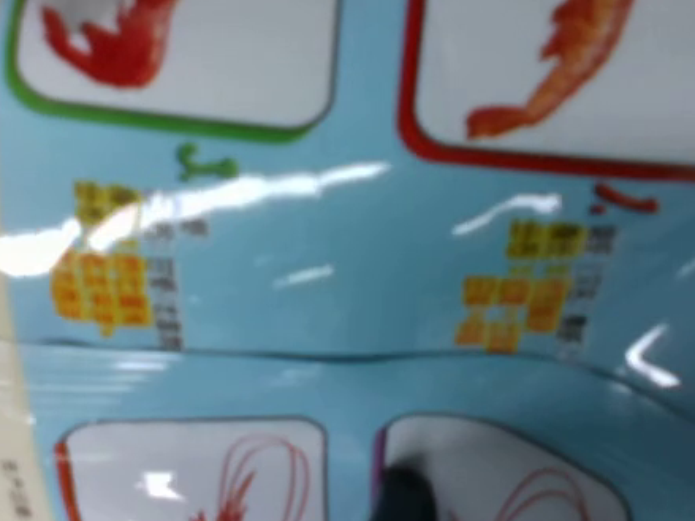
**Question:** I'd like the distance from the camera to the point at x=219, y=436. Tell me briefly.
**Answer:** Its depth is about 10.6 cm.

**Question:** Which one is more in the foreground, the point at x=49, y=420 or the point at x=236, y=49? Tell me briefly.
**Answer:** The closer one is the point at x=236, y=49.

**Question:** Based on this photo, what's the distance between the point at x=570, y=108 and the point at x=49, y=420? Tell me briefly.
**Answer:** Just about 6.6 cm.

